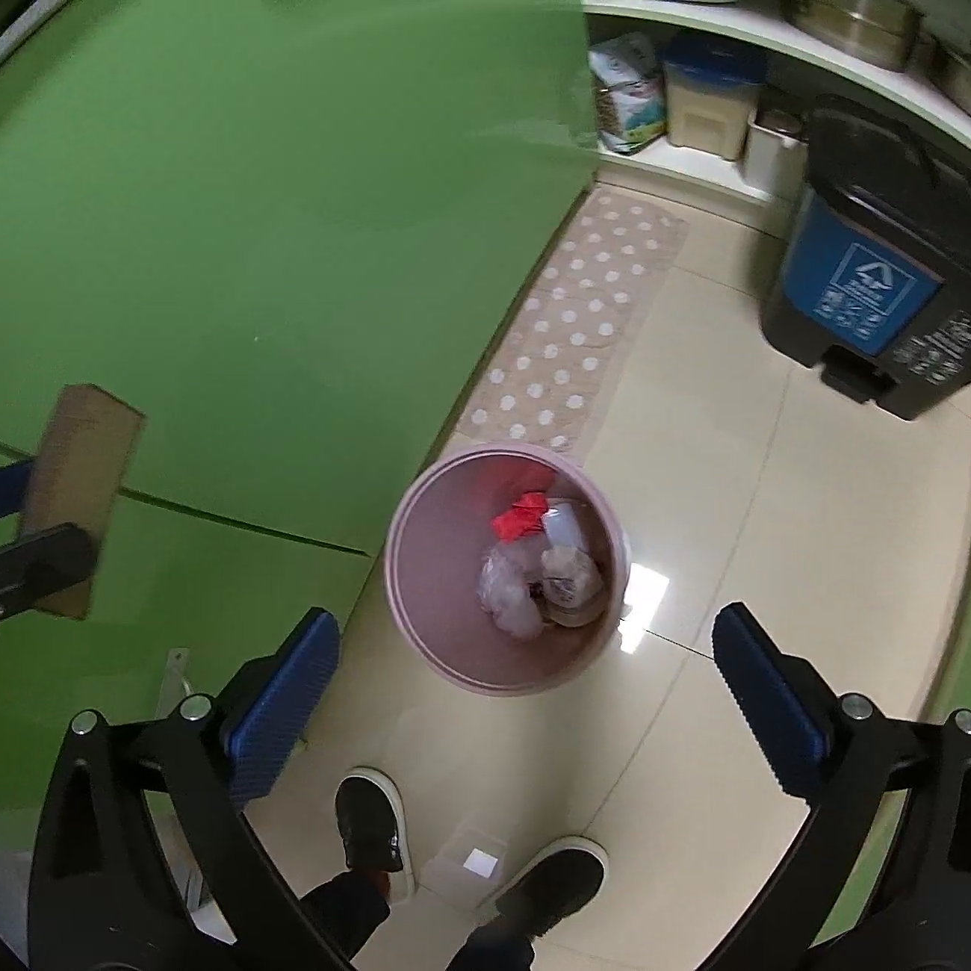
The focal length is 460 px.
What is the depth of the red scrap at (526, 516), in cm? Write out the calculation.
Actual span: about 7.0 cm
Opposite edges: (500, 539), (547, 500)
Apparent span = sqrt((547 - 500)^2 + (539 - 500)^2) = 61 px
Distance from the camera = focal length * actual span / apparent span = 460 * 7.0 / 61 = 52.8 cm
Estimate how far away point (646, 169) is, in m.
0.72
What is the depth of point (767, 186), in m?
0.62
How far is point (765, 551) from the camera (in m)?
0.60
